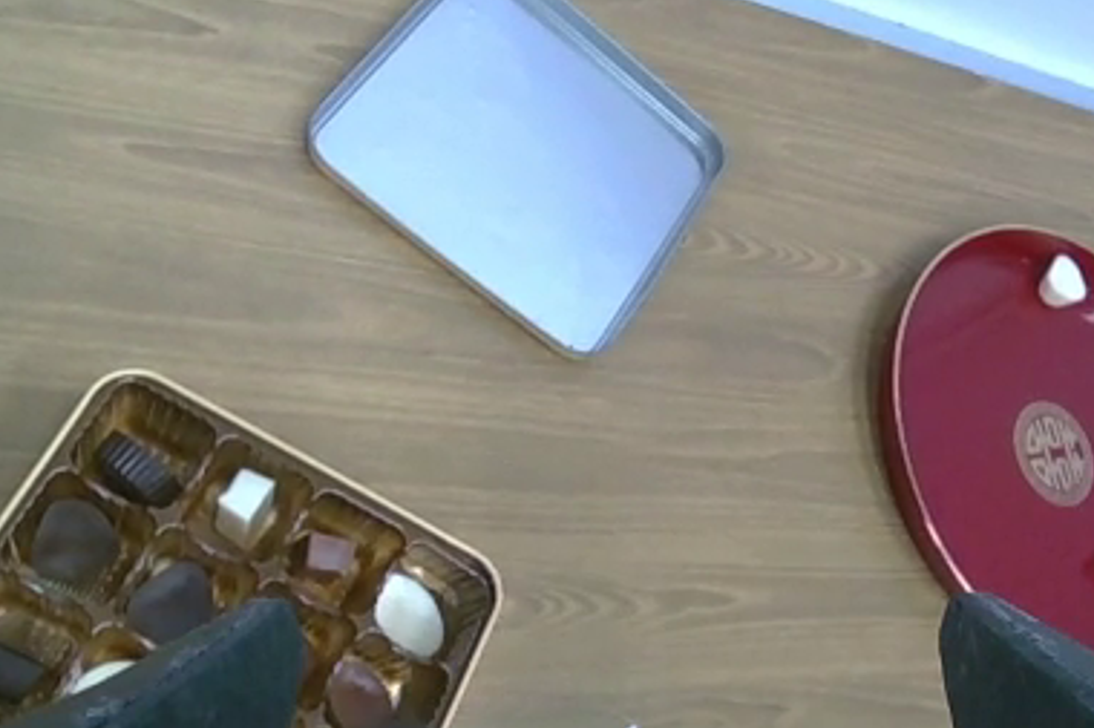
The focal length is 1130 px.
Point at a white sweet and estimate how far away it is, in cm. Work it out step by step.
Position in the image: (410, 620)
Edges: (380, 592), (441, 640)
Size in pixels = sqrt((441 - 380)^2 + (640 - 592)^2) = 78 px
Actual size ≈ 3.3 cm
Distance = focal length * actual size / size in pixels = 1130 * 3.3 / 78 = 47.8 cm
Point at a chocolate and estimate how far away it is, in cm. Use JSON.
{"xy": [174, 599], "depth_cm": 44.2}
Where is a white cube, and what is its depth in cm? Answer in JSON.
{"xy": [246, 504], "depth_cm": 45.2}
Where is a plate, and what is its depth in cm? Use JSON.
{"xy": [1026, 470], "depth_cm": 71.7}
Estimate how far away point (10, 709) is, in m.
0.409
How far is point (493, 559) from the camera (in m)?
0.539
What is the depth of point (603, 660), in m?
0.552
